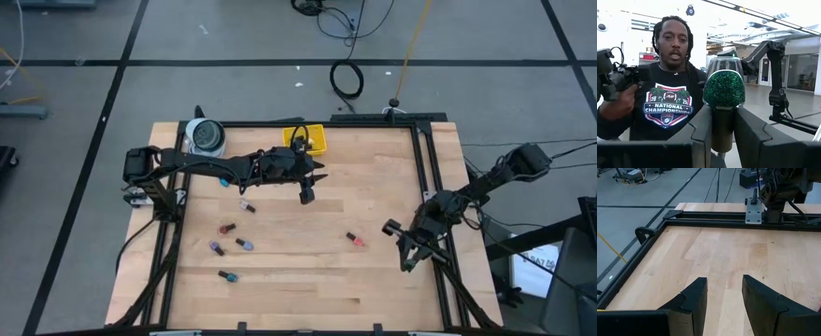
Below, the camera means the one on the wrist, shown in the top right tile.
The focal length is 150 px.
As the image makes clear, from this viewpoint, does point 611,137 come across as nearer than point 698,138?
No

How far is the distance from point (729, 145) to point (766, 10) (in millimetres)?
5065

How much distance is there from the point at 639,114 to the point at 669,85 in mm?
165

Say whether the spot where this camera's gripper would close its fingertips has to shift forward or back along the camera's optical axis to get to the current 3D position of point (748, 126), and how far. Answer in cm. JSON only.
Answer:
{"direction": "back", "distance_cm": 3.7}

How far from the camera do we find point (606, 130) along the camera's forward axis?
486 mm

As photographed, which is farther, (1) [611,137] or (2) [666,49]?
(2) [666,49]

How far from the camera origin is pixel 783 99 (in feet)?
2.561

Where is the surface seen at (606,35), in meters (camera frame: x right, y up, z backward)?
(-1.042, 0.494, -1.503)

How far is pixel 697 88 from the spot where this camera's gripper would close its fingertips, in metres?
0.593

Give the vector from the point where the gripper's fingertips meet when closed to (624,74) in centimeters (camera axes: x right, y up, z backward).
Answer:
(-22.7, 4.4, -27.5)

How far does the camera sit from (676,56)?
654mm

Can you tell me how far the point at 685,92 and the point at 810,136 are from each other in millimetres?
620

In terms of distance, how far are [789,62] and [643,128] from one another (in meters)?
6.111

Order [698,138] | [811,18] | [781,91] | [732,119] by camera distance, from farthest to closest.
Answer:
[811,18]
[781,91]
[732,119]
[698,138]

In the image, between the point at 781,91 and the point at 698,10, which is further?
the point at 698,10

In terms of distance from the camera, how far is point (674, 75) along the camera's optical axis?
0.673 metres

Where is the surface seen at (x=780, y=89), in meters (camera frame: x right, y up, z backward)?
(0.365, -0.027, -0.776)

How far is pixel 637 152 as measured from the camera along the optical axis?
0.035 meters

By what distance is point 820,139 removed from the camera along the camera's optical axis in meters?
0.595

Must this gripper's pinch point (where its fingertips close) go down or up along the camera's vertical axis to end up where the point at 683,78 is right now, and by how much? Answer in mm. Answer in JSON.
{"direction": "up", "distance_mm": 44}

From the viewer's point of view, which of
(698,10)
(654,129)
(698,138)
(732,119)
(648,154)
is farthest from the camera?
(698,10)

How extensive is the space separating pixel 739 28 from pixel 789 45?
204.9cm

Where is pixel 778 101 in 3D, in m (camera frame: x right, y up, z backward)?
(0.359, -0.090, -0.783)

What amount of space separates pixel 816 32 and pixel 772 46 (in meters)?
5.692

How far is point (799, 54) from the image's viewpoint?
551.4 cm

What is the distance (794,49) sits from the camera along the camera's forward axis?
5.573 metres

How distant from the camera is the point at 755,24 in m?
4.978
